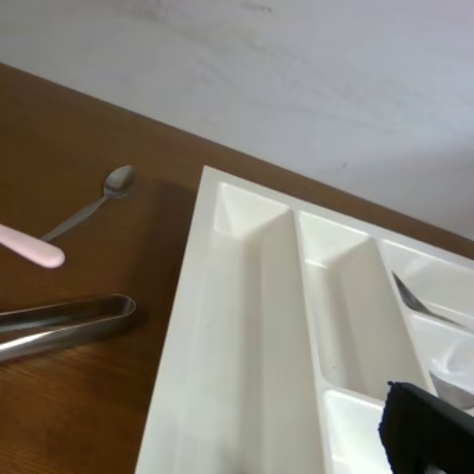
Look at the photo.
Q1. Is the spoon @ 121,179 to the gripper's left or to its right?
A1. Left.

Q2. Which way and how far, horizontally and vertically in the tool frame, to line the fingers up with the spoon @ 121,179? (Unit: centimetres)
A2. 5.4 cm to the left, then 6.6 cm down.

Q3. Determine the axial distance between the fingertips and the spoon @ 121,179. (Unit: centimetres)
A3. Around 37.6 cm.

